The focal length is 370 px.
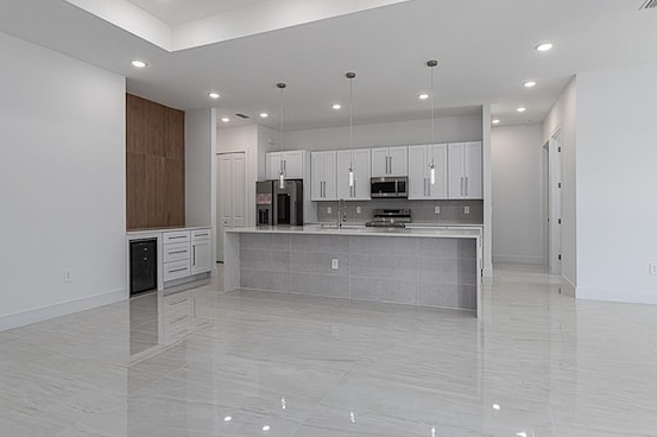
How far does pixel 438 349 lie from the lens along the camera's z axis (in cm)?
308

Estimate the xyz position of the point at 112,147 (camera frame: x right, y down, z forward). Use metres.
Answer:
(-2.74, -0.91, 4.90)

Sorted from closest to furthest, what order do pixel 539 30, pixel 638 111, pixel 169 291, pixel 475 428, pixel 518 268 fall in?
pixel 475 428, pixel 539 30, pixel 638 111, pixel 169 291, pixel 518 268

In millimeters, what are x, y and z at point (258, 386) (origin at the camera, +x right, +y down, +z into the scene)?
(-453, 1099, 2529)

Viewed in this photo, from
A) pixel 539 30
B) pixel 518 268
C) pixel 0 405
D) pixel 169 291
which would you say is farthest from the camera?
pixel 518 268

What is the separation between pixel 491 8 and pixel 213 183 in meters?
4.96

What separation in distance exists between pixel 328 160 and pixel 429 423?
19.9 feet

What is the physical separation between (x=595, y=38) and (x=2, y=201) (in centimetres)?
604

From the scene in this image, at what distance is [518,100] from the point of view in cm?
572

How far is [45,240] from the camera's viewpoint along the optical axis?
4.18 metres

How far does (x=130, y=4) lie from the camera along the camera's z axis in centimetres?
363

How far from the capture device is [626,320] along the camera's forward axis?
3728 mm

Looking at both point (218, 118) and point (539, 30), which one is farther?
point (218, 118)

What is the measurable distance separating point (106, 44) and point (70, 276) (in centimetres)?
257

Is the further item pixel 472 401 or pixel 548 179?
pixel 548 179

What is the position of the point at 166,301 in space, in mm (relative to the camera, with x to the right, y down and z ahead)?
(-2020, 1031, 4876)

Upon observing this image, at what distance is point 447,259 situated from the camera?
170 inches

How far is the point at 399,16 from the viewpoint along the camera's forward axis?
319 centimetres

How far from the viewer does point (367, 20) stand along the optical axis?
10.8 ft

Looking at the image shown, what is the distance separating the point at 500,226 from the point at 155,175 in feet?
21.3

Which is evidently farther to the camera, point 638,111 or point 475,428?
point 638,111

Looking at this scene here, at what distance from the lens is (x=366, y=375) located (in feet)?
8.65

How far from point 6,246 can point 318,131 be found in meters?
5.71
